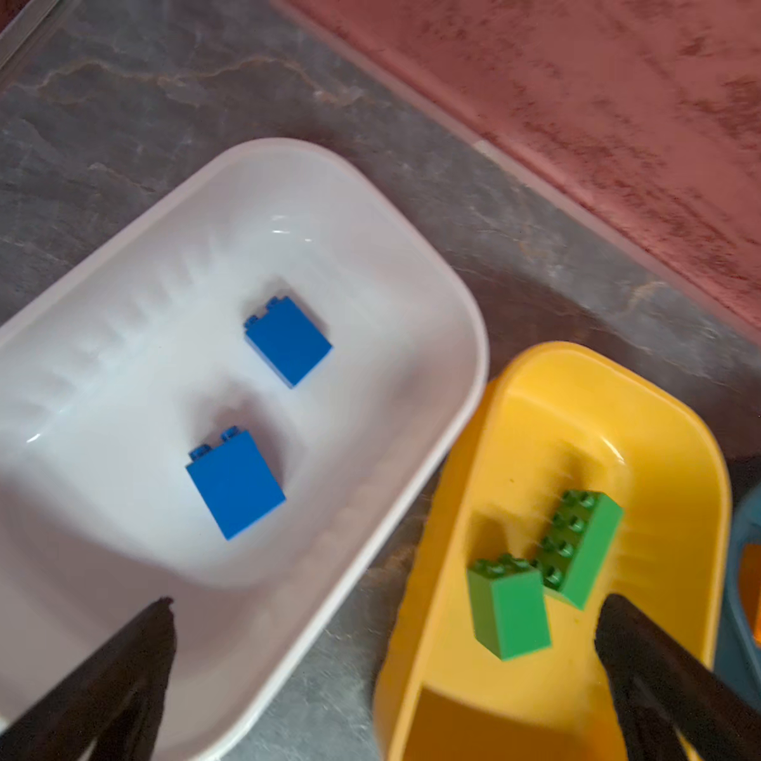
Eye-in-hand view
If this photo were mirrored left to right, would the green plastic brick at pixel (503, 582) end up on the left half?
Answer:
yes
Trimming the image from the bottom edge upward, which of the green plastic brick at pixel (503, 582) or the blue brick at pixel (287, 339) stays visible longer?
Answer:
the blue brick
Suppose the image is mirrored top-to-bottom; is the blue brick at pixel (287, 339) then positioned higher in it than the green plastic brick at pixel (503, 582)?
Answer:
no
Suppose the image is cut down the middle and the two halves trade places. Would the green plastic brick at pixel (503, 582) then sit in the right-hand half?
Answer:
no
Stitching this image onto the right end of a panorama, would the white plastic tub at pixel (21, 516) sit nearer the stitch line than the far edge?
Answer:
yes
Would pushing the blue brick at pixel (287, 339) toward the gripper mean moving it rightward in the camera's view?
Answer:
yes
